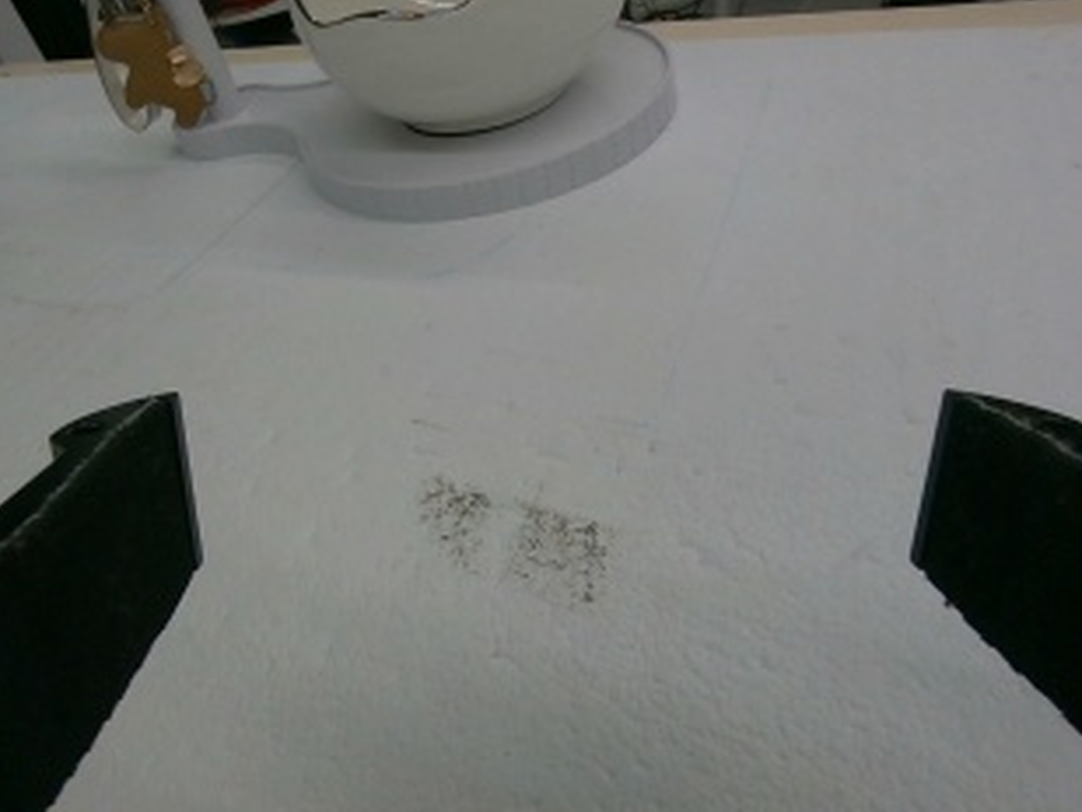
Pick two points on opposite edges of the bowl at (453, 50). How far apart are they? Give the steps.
Real size ≈ 10.5 cm
Edges: (313, 52), (590, 52)
Size in the image = 590 − 313 = 277 px
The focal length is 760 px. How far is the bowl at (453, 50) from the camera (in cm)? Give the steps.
Distance from the camera = focal length × real size / size in the image = 760 × 10.5 / 277 = 28.8 cm
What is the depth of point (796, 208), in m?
0.253
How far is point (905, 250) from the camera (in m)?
0.227
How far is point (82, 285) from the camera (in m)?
0.317
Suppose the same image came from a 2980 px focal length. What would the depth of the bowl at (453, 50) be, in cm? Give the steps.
Distance from the camera = focal length × real size / size in the image = 2980 × 10.5 / 277 = 113.0 cm
